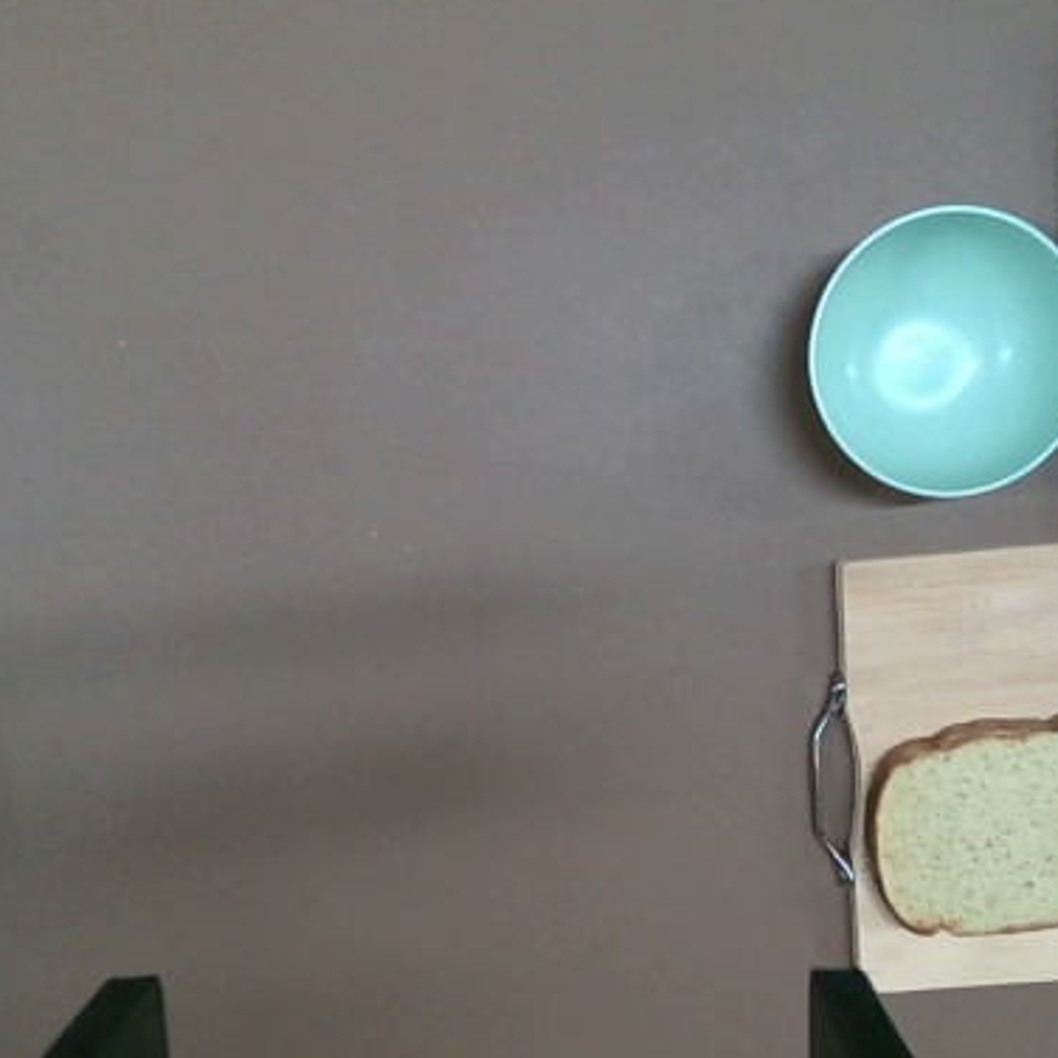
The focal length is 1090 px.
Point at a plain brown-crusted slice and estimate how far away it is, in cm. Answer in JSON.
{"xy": [1003, 820], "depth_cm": 55.8}
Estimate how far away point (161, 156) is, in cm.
54.8
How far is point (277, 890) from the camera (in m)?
0.60
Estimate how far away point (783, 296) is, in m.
0.55
